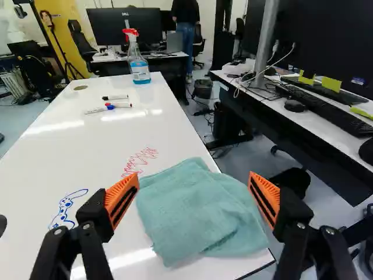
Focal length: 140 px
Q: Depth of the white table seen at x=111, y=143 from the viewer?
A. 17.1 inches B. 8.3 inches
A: A
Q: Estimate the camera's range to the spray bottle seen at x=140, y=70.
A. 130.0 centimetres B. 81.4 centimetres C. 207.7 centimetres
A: B
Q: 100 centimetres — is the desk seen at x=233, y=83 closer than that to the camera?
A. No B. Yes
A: B
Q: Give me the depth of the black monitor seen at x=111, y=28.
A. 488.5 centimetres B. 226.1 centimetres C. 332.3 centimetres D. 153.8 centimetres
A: D
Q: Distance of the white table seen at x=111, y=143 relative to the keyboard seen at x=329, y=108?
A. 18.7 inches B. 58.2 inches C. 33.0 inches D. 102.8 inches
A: C
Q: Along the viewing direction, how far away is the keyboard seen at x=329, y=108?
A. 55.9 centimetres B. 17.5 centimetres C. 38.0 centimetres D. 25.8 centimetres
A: A
